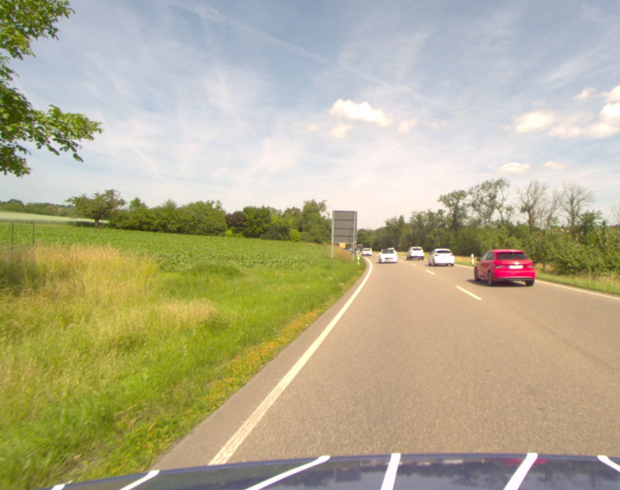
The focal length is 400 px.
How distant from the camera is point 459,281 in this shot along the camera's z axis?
18.0m

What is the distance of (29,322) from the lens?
8028 mm

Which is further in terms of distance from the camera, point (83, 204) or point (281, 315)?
point (83, 204)

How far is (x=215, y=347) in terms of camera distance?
691cm

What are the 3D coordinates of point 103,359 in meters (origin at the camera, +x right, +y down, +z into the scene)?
(-2.95, 1.72, 6.86)

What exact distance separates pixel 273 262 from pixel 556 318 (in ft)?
78.7

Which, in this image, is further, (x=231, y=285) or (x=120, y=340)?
(x=231, y=285)

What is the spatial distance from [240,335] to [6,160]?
5225 mm

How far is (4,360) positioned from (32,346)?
0.59 m

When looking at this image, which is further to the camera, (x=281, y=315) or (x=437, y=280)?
(x=437, y=280)

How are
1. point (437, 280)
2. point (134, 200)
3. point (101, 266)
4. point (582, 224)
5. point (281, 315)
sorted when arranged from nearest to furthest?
point (281, 315) → point (101, 266) → point (437, 280) → point (582, 224) → point (134, 200)

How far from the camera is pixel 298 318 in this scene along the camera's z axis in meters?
10.0

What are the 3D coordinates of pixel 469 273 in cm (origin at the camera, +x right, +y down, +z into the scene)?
(1027, 178, 2401)

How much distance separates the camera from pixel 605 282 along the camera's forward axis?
606 inches

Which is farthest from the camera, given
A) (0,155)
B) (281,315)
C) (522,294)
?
(522,294)

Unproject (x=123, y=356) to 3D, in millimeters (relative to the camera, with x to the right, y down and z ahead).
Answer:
(-2783, 1766, 7123)

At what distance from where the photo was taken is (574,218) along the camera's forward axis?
69.6 meters

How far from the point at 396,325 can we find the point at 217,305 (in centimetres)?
592

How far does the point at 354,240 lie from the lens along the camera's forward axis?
41.0 m

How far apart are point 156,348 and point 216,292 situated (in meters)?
7.41

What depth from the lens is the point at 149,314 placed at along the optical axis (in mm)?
9448

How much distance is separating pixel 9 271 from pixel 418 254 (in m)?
38.6

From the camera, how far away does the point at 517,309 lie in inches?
377
